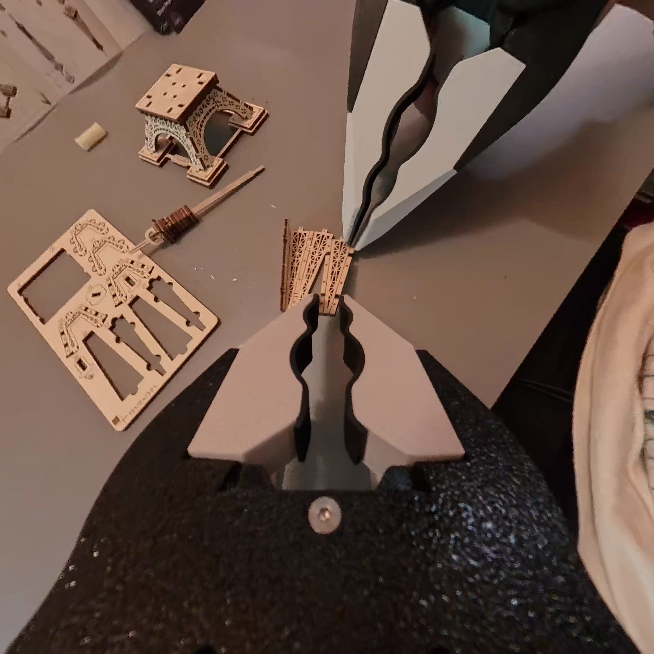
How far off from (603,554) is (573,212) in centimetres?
19.3

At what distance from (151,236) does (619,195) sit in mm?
302

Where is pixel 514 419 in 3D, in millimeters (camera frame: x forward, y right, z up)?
(175, 119, -59)

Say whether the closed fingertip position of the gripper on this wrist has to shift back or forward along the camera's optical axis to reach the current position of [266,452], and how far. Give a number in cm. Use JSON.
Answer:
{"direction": "back", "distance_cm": 8.7}

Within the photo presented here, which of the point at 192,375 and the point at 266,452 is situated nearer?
the point at 266,452

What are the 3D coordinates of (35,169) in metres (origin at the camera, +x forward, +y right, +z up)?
(0.258, -0.274, 0.148)

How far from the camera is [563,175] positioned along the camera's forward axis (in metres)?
0.172

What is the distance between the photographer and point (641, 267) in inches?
7.11

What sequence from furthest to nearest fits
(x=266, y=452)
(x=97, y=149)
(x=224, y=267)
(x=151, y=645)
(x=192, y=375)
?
(x=97, y=149), (x=224, y=267), (x=192, y=375), (x=266, y=452), (x=151, y=645)

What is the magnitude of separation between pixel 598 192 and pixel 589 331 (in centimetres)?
8.7

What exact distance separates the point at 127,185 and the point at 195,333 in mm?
160

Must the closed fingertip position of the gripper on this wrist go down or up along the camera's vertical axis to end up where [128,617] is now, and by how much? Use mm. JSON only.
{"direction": "down", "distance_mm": 56}

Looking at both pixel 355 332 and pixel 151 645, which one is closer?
pixel 151 645

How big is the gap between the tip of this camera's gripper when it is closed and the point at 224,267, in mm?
87

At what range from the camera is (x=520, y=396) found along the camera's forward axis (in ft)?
0.584

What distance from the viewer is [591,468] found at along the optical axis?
15.9cm

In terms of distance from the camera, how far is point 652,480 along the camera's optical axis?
0.145 meters

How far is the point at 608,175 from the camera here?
0.168 m

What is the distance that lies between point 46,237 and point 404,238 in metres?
0.290

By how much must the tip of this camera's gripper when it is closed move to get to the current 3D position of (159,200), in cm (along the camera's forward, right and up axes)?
(6.9, -13.6, 8.8)

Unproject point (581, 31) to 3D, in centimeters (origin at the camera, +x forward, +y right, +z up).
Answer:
(10.1, 9.4, 10.9)

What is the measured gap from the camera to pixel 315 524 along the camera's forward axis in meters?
0.049

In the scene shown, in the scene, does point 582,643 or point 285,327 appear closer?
point 582,643

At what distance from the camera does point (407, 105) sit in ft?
0.443

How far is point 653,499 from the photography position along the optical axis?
143mm

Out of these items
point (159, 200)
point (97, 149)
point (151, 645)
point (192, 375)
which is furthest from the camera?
point (97, 149)
